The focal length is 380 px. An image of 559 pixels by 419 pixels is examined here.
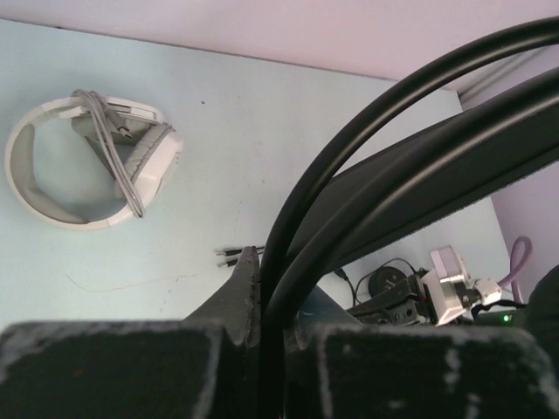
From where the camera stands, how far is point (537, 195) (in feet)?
2.723

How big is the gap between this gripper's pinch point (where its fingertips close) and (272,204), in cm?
48.1

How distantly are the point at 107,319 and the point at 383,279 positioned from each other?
428 millimetres

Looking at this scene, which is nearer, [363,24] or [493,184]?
[493,184]

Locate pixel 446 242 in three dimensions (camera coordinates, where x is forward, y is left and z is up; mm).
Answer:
(779, -348, -68)

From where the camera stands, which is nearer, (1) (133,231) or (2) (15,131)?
(2) (15,131)

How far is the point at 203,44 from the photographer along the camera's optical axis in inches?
25.83

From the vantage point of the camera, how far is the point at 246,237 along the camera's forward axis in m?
0.592

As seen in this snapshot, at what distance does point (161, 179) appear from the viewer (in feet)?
1.572

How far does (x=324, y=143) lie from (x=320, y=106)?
81 millimetres

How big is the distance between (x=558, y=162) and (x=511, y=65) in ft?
0.827

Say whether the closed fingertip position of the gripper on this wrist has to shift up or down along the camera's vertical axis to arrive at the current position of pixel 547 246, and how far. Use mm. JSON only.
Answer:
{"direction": "down", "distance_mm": 63}

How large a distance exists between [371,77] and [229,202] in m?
0.467

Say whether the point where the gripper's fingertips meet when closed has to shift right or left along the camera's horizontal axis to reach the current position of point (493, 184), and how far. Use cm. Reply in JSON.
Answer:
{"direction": "right", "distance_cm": 4.7}

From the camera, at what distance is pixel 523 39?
83mm

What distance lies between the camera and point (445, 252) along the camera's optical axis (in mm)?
381

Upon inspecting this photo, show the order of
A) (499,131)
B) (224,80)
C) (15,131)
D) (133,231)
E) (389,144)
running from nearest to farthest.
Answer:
(499,131) → (15,131) → (133,231) → (224,80) → (389,144)

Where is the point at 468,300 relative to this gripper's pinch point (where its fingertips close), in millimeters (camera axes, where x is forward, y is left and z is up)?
(210, -185, -70)

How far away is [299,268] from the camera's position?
0.264ft

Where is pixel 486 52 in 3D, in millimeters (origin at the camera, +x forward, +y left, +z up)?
(84, -47, 35)

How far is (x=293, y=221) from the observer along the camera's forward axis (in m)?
0.100

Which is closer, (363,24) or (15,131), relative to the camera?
(15,131)

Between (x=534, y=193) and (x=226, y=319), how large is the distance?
0.959 metres

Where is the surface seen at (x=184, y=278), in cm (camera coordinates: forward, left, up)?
(53.3, 13.4, -9.9)

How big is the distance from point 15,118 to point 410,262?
68.3 centimetres

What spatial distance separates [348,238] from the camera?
0.076 metres

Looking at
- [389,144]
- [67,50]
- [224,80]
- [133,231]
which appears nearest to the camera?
[133,231]
